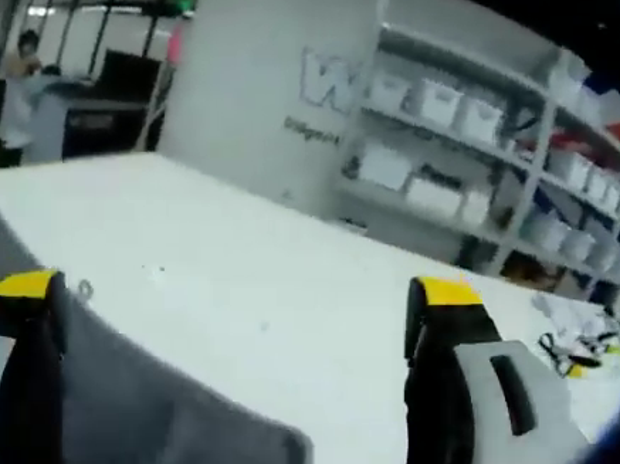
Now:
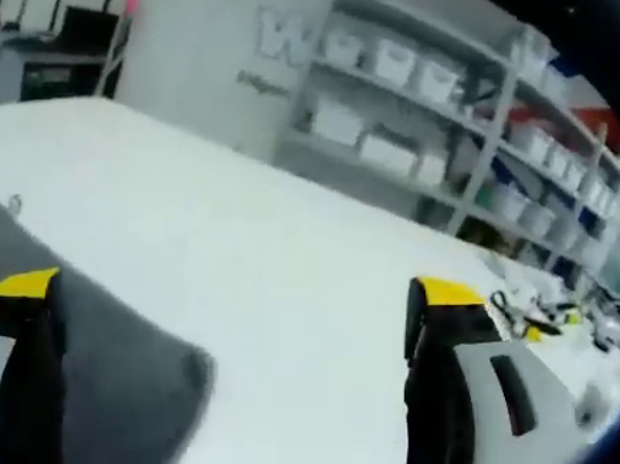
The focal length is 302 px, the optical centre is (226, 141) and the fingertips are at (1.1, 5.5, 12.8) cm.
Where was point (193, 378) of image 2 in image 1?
[292, 456]
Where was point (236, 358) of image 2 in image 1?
[310, 427]
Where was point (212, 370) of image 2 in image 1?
[309, 446]
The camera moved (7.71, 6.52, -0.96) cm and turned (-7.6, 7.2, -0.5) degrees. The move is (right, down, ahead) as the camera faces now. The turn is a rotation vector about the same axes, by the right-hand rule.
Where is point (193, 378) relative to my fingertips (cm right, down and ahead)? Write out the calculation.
In image 1: (292, 456)
Lens distortion: too large to triangulate
Depth ≈ 22.5 cm
Right of the camera ≈ -3.2 cm
Down from the camera ≈ 22.9 cm
Offset = (right, down, depth) - fingertips = (-3.2, 22.9, 22.5) - (1.1, 5.5, 12.8) = (-4.3, 17.4, 9.7) cm
Between the fingers? no
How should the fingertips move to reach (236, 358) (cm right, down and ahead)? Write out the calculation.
In image 1: (310, 427)
Lens distortion: too large to triangulate
Depth ≈ 26.9 cm
Right of the camera ≈ 1.1 cm
Down from the camera ≈ 23.8 cm
Offset = (right, down, depth) - fingertips = (1.1, 23.8, 26.9) - (1.1, 5.5, 12.8) = (0.0, 18.3, 14.1) cm
Between the fingers? no
